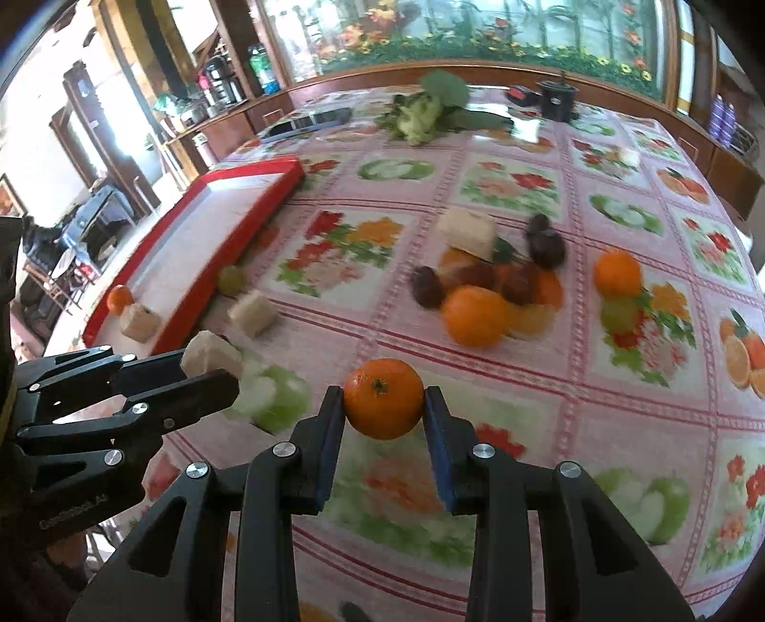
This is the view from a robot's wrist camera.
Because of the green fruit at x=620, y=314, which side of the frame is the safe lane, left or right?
left
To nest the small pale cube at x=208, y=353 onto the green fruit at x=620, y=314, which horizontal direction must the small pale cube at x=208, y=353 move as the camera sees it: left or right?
right
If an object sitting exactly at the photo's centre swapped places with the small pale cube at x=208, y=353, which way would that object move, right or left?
left
